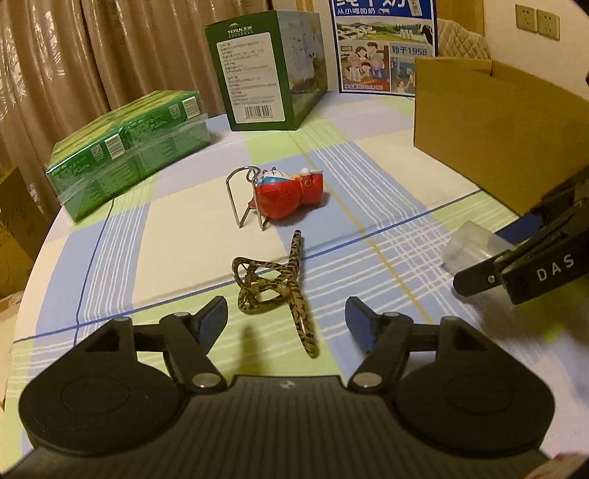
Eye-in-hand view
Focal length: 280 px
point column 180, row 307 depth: 21cm
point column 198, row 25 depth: 97cm
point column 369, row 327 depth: 11cm
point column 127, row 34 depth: 84cm
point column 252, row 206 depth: 27cm
